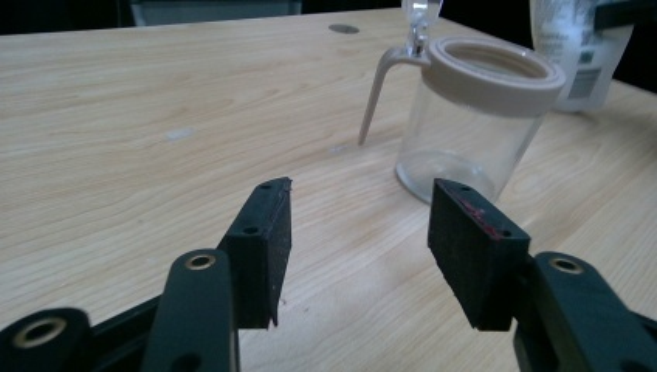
Tell me how much more distant the point at (197,25) is than the point at (234,182).
~23.6 centimetres
Give me the depth of the jar near (474,117).
~18.8 centimetres
Depth reading at the point at (22,313)?
~14.9 centimetres
What's the camera's distance to the point at (287,72)?
~38.0 centimetres
Estimate the distance that separates the jar near (474,117) and the point at (287,72).
~24.8 centimetres
Farther one, the point at (550,233) or the point at (471,70)?
the point at (550,233)
Distance between the point at (550,233) and the point at (197,25) please
~48.4 centimetres
